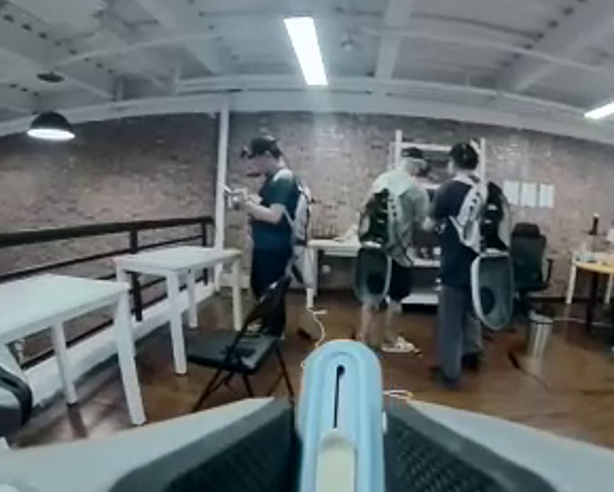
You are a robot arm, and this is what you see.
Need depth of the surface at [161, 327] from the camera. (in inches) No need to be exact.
110in

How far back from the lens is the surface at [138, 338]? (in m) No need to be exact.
2.54m

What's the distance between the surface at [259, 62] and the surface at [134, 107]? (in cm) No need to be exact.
185cm

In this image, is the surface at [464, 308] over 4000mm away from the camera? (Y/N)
N

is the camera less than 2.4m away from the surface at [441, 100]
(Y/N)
N

